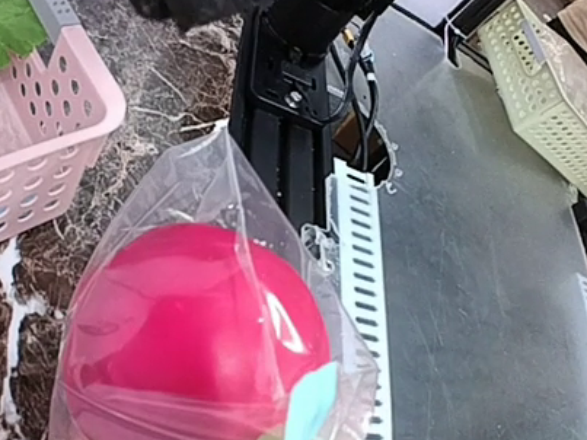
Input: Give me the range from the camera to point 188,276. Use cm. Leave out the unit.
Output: 11.0
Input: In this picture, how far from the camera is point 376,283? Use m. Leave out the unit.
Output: 0.343
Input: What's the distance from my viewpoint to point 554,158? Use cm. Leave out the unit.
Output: 60.4
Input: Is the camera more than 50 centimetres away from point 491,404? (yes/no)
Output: No.
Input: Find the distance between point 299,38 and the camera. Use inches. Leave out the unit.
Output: 15.6
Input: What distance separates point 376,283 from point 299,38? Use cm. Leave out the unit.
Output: 20.8
